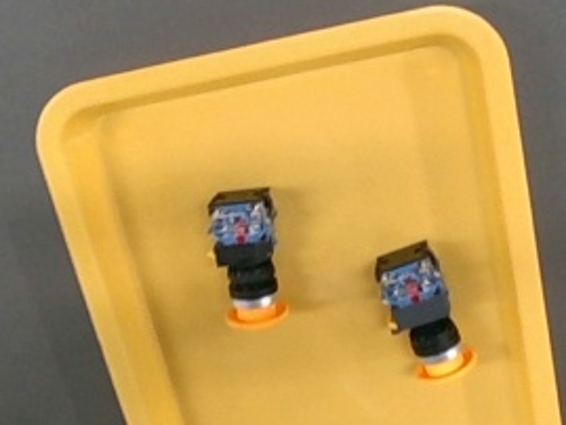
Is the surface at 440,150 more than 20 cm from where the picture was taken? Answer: yep
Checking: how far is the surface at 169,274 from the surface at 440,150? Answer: 18.4 cm
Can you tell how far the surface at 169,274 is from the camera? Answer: 51.4 cm
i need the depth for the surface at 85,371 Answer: 54.9 cm
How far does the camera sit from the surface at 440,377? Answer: 47.4 cm
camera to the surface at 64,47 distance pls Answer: 47.8 cm
